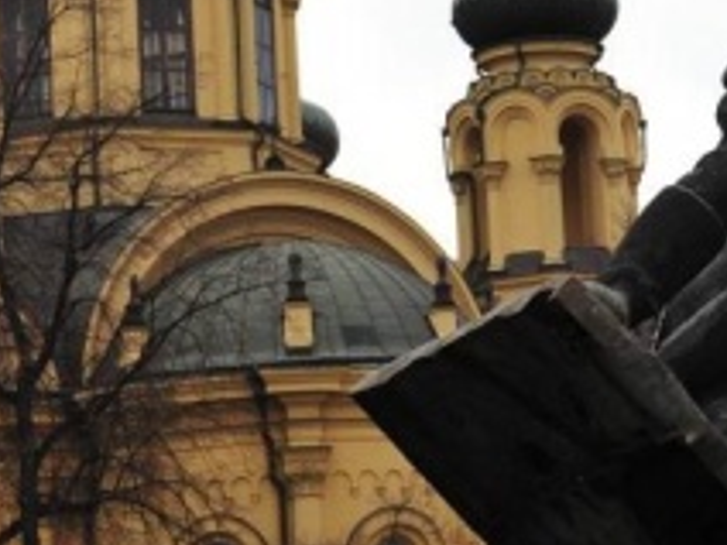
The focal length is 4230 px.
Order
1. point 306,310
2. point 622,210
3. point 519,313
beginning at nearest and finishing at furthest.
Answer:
point 519,313, point 306,310, point 622,210

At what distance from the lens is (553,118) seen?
77.6 metres

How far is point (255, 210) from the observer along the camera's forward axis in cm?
6829

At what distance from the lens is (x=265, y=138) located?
231 ft

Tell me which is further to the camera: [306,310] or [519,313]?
[306,310]

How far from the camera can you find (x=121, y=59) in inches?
2706

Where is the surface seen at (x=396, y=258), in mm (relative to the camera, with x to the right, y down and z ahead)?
(547, -230, 71119)

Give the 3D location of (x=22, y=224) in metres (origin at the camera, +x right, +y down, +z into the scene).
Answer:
(-3.95, -0.56, 49.35)

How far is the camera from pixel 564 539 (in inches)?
265

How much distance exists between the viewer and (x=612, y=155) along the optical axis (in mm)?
78248

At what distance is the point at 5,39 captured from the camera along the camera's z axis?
69451mm

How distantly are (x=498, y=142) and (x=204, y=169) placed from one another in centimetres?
988

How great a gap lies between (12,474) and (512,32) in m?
33.3

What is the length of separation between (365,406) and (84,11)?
62.3m

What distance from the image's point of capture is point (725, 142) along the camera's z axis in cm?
683

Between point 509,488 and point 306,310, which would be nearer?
point 509,488

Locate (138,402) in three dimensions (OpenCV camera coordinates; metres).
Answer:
(-2.53, 1.47, 47.94)

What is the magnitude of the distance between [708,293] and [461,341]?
2.13 ft

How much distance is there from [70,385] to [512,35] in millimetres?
32176

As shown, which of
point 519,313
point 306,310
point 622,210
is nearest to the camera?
point 519,313

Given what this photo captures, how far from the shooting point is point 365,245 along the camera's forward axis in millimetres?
71020

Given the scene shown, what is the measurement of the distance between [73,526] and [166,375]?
5352mm

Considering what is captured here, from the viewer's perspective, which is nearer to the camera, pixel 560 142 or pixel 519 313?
pixel 519 313
